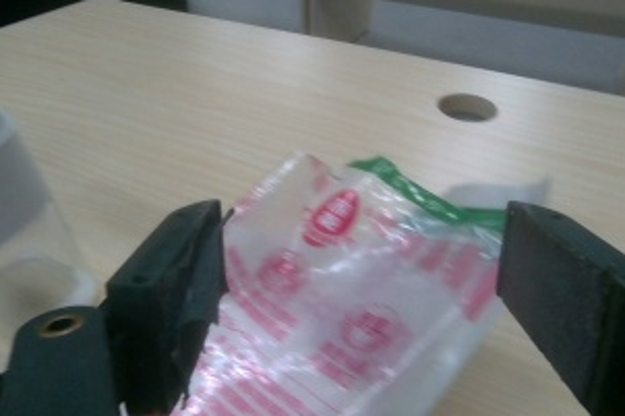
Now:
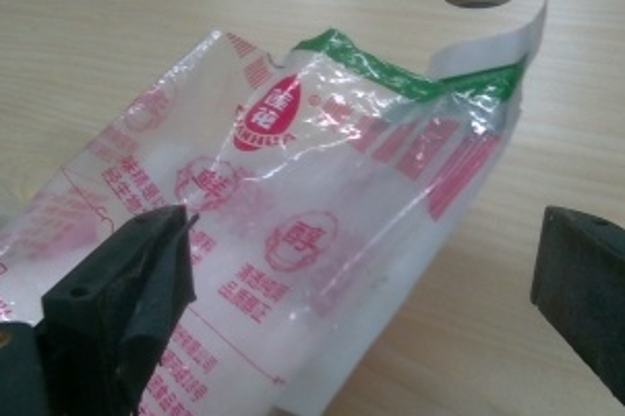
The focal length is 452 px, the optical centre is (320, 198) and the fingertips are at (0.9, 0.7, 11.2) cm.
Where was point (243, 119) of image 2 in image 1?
[310, 218]
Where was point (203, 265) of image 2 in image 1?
[291, 340]
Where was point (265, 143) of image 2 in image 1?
[330, 242]
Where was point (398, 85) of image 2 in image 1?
[434, 209]
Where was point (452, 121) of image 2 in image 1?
[481, 240]
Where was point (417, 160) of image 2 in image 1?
[452, 272]
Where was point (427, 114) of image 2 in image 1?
[458, 236]
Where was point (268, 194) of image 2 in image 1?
[336, 285]
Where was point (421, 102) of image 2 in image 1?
[452, 225]
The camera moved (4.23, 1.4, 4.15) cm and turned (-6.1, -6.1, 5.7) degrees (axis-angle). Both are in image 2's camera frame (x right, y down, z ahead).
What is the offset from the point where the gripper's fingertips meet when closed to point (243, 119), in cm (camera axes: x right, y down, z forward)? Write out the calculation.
In image 1: (310, 218)
Lens distortion: small
With the camera's turn undone = (310, 218) rotated by (6.1, 6.1, -5.7) degrees = (358, 168)
Parallax in x = 358 - 243 = 115 px
Pixels from centre = 358 - 320 = 38 px
Depth = (focal length * move right - pixels from centre * move ahead) / parallax = (452 * 4.23 - 38 * 4.15) / 115 = (1911.96 - 157.7) / 115 = 1754.26 / 115 = 15.3 cm
Right of the camera = (x - centre x) * depth / focal length = (243 - 320) * 15.3 / 452 = -2.6 cm
Down from the camera = (y - centre y) * depth / focal length = (119 - 198) * 15.3 / 452 = -2.7 cm
From the fingertips = (right, down, depth) - fingertips = (-2.6, -2.7, 15.3) - (0.9, 0.7, 11.2) = (-3.5, -3.4, 4.1) cm
Between the fingers? no
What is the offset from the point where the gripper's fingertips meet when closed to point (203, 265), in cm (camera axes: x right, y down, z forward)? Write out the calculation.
In image 1: (291, 340)
Lens distortion: small
With the camera's turn undone = (291, 340) rotated by (6.1, 6.1, -5.7) degrees = (351, 288)
Parallax in x = 351 - 203 = 148 px
Pixels from centre = 351 - 320 = 31 px
Depth = (focal length * move right - pixels from centre * move ahead) / parallax = (452 * 4.23 - 31 * 4.15) / 148 = (1911.96 - 128.65) / 148 = 1783.31 / 148 = 12.0 cm
Right of the camera = (x - centre x) * depth / focal length = (203 - 320) * 12.0 / 452 = -3.1 cm
Down from the camera = (y - centre y) * depth / focal length = (265 - 198) * 12.0 / 452 = 1.8 cm
From the fingertips = (right, down, depth) - fingertips = (-3.1, 1.8, 12.0) - (0.9, 0.7, 11.2) = (-4.0, 1.1, 0.8) cm
Between the fingers? maybe
